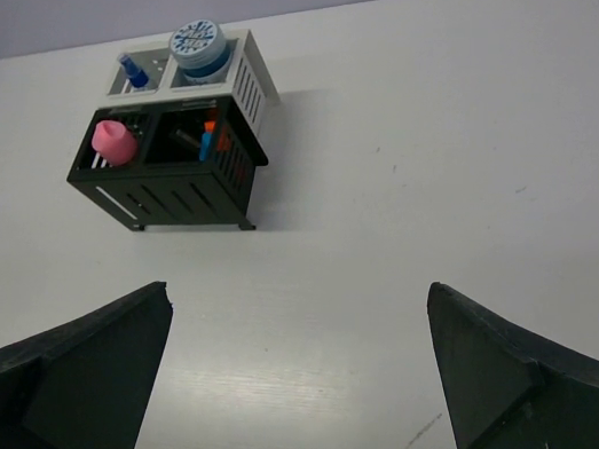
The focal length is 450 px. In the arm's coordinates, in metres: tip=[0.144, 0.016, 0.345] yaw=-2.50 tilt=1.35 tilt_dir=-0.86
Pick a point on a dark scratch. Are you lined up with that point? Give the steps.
Dark scratch: pixel (414, 442)
Going straight down, the gripper lands at: (403, 407)
Gap right in the picture ~ 0.007 m
Gap up in the picture ~ -0.031 m
Picture right, in the arm's axes = (cos(yaw), sin(yaw)) = (cos(-2.50), sin(-2.50)) = (-0.801, -0.598)
Picture up, in the arm's axes = (-sin(yaw), cos(yaw)) = (0.598, -0.801)
Move = gap right * picture right + gap up * picture up = 0.007 * (-0.801, -0.598) + (-0.031) * (0.598, -0.801) = (-0.024, 0.021) m
Goal = tip + move = (0.144, 0.016) + (-0.024, 0.021) = (0.120, 0.037) m
Distance to move = sqrt((-0.024)**2 + 0.021**2) = 0.032 m
Lined up (within 0.02 m)? 0.032 >= 0.02, so no
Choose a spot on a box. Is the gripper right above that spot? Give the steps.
Box: pixel (168, 188)
Going straight down, the gripper lands at: (403, 407)
Gap right in the picture ~ -0.229 m
Gap up in the picture ~ 0.222 m
Picture right, in the arm's axes = (cos(yaw), sin(yaw)) = (cos(-2.50), sin(-2.50)) = (-0.801, -0.598)
Picture up, in the arm's axes = (-sin(yaw), cos(yaw)) = (0.598, -0.801)
Move = gap right * picture right + gap up * picture up = -0.229 * (-0.801, -0.598) + 0.222 * (0.598, -0.801) = (0.316, -0.041) m
Goal = tip + move = (0.144, 0.016) + (0.316, -0.041) = (0.460, -0.025) m
Distance to move = sqrt(0.316**2 + (-0.041)**2) = 0.319 m
Lined up (within 0.02 m)? 0.319 >= 0.02, so no
